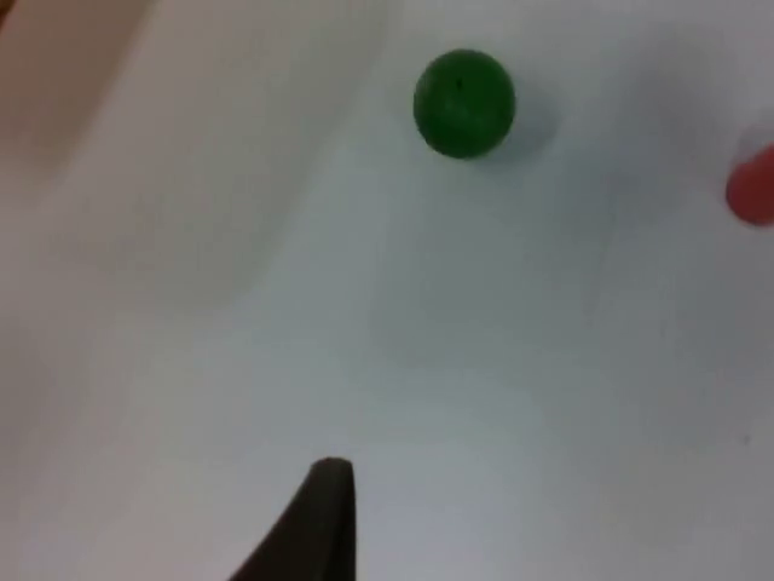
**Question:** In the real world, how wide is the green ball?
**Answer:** 4.3 cm

